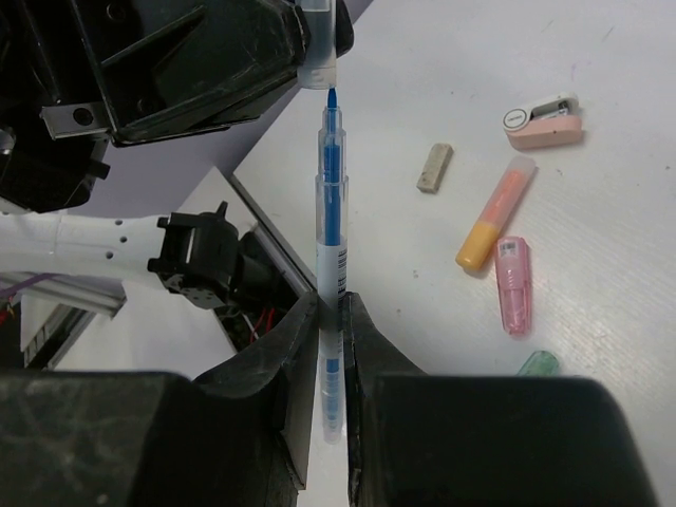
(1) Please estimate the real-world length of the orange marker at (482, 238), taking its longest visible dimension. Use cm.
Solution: Around 12.1 centimetres, longest side.
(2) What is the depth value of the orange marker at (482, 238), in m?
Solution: Around 0.369 metres.
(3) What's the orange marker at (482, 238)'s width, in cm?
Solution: That'd be about 2.2 centimetres.
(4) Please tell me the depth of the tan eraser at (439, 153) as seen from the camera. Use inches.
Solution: 17.3 inches from the camera.
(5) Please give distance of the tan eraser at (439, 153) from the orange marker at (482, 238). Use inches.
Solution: About 4.6 inches.
